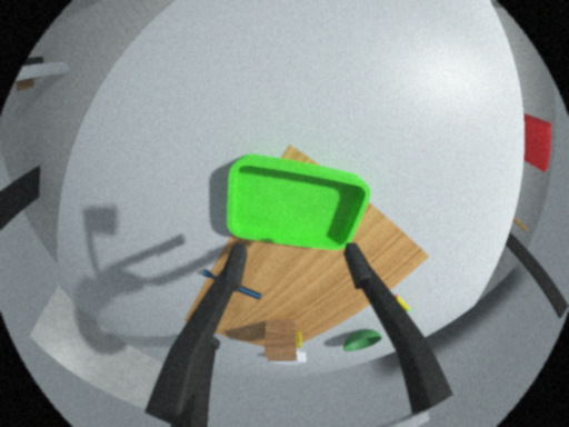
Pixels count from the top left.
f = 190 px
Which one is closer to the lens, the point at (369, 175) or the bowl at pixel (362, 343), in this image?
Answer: the point at (369, 175)
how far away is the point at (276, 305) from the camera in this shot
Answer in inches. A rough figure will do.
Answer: 11 inches
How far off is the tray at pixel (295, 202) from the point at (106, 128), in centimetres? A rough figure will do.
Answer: 24 centimetres
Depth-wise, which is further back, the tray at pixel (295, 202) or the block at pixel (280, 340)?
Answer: the block
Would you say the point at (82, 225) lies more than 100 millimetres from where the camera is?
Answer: yes
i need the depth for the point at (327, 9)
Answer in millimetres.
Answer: 87 millimetres
